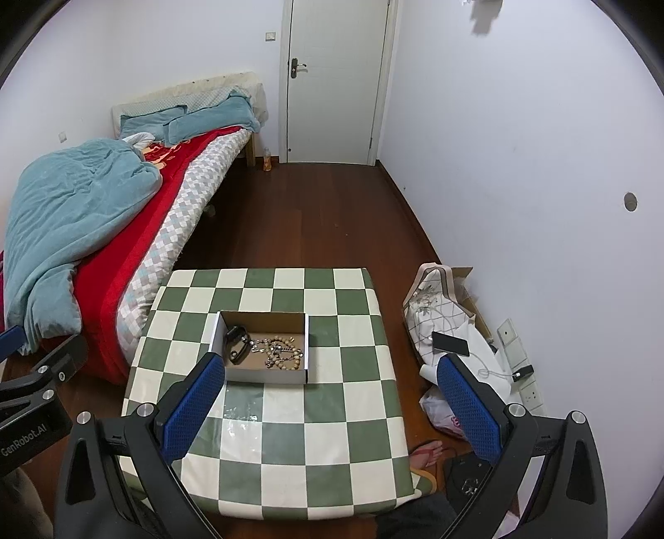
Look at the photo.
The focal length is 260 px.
### Tell me by how much the spot at x=199, y=120 is farther from the camera than the open cardboard box at x=266, y=375. [inches]
40.9

### Any idea how far the open cardboard box at x=266, y=375 is from the checkered table at x=266, y=456? [inches]
5.7

### depth of the spot at x=317, y=257
[inches]
52.3

### Give the depth of the checkered table at x=266, y=456 relative to the camera. [inches]
13.5

### What's the spatial distance between the spot at x=428, y=317 and the spot at x=294, y=474? [inches]
27.1

### Okay, the spot at x=428, y=317 versus the spot at x=294, y=474: which one's closer to the camera?
spot at x=294, y=474

### Depth reading at the spot at x=309, y=129? [inches]
77.6

### Estimate the camera's range to the spot at x=189, y=335. [inches]
19.2

